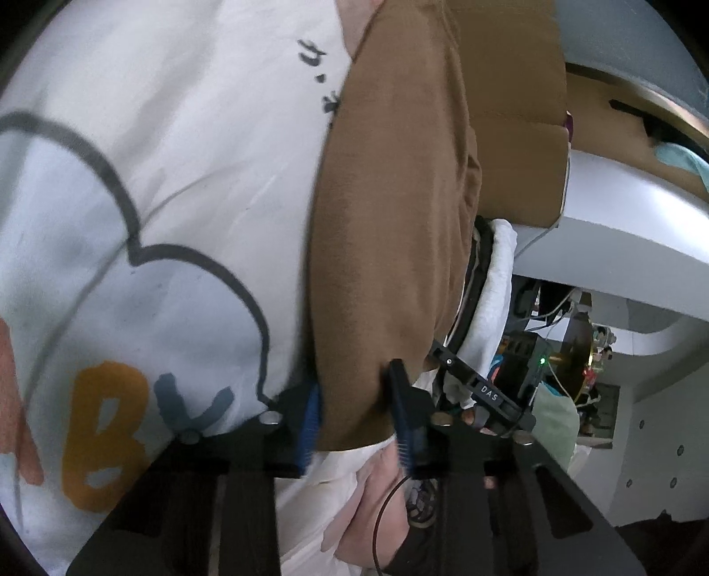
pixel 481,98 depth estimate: 31.5 centimetres
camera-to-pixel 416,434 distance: 7.5 centimetres
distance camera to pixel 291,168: 8.4 centimetres
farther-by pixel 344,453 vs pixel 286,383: 4.3 centimetres
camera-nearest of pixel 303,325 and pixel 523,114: pixel 303,325
